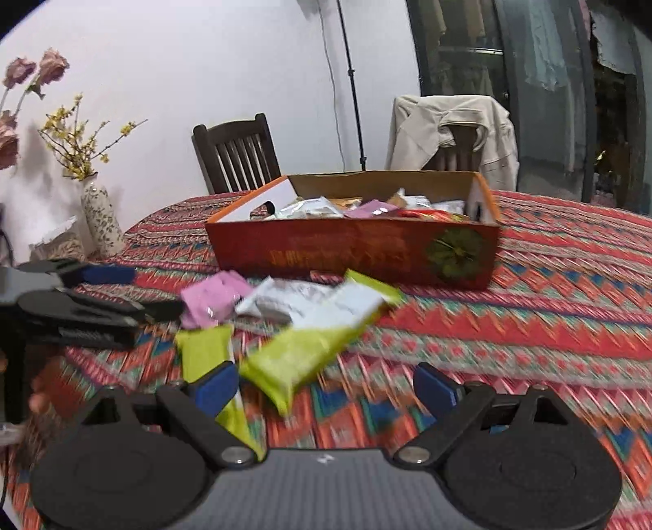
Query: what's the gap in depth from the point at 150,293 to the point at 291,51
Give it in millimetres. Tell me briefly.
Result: 812 millimeters, approximately.
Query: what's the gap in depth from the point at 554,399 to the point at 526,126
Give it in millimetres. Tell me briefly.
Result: 1530 millimeters, approximately.
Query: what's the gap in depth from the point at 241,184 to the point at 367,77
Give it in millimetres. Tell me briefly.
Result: 385 millimeters, approximately.
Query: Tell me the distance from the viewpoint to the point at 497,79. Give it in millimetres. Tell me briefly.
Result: Close to 1370 millimeters.
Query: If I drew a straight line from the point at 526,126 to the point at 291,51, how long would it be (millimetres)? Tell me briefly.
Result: Straight line: 1695 millimeters.
